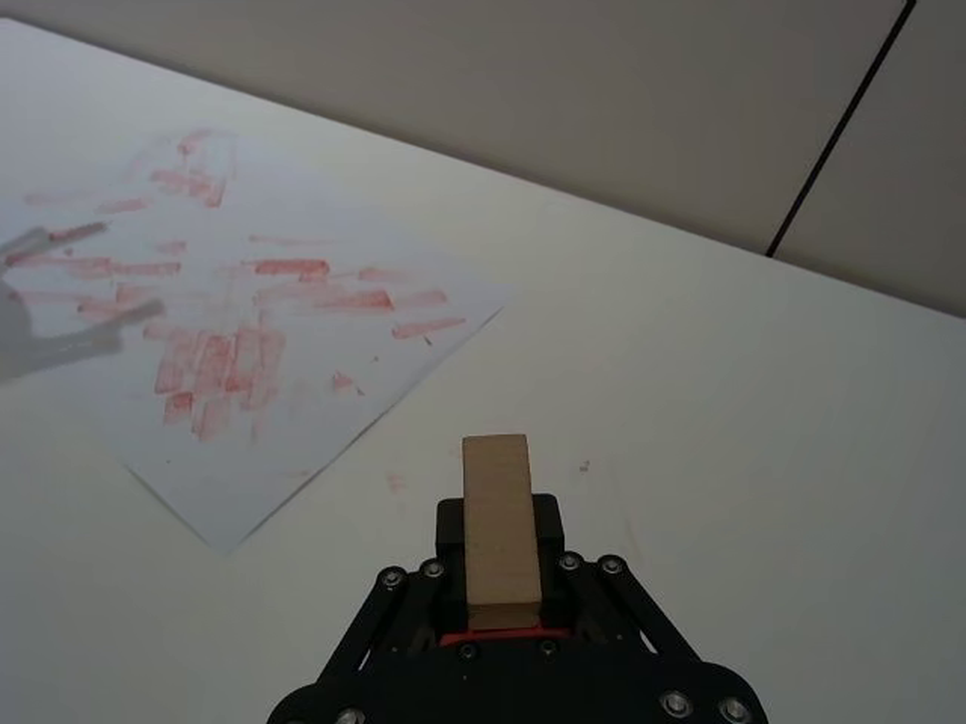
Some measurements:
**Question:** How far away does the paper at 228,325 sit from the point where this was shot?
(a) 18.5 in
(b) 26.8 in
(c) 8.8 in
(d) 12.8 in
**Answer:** d

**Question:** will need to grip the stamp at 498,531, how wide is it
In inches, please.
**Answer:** 0.7 in

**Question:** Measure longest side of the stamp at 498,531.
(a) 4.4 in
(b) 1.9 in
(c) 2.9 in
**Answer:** b

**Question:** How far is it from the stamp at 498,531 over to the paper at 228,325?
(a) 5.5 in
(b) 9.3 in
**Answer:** b

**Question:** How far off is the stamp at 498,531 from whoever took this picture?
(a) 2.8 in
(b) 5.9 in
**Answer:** b

